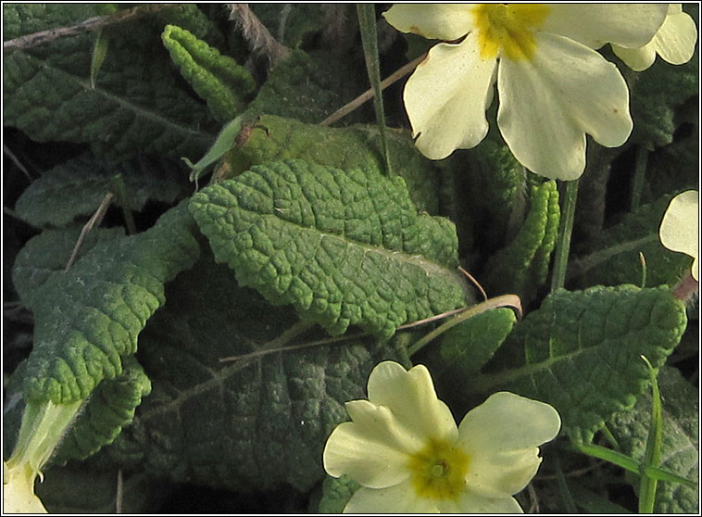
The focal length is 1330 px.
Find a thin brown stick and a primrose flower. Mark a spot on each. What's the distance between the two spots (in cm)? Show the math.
Thin brown stick: at (342, 336), depth ~ 19.0 cm
Primrose flower: at (435, 448), depth ~ 17.3 cm
Gap in the image plane ~ 1.8 cm
Depth gap = 19.0 - 17.3 = 1.7 cm
Distance = sqrt(gap in the image plane**2 + depth gap**2) = sqrt(1.8**2 + 1.7**2) = 2.5 cm
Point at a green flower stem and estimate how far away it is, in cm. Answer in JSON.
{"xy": [564, 234], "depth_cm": 19.3}
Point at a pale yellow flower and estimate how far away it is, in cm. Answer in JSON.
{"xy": [522, 76], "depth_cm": 17.0}
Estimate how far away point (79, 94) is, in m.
0.214
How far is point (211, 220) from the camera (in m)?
0.172
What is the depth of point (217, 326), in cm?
19.4
